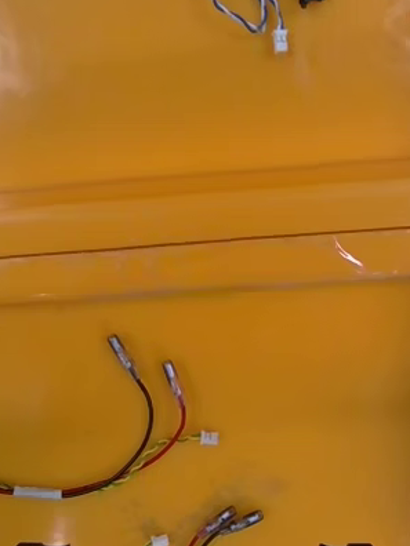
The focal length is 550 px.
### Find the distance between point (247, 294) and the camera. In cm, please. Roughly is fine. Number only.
24

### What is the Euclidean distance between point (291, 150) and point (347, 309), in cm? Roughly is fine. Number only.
7

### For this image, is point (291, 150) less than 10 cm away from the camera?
Nope.

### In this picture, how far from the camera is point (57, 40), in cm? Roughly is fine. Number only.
22

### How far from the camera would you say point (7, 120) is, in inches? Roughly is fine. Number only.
9

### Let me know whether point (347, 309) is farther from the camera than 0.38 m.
Nope.

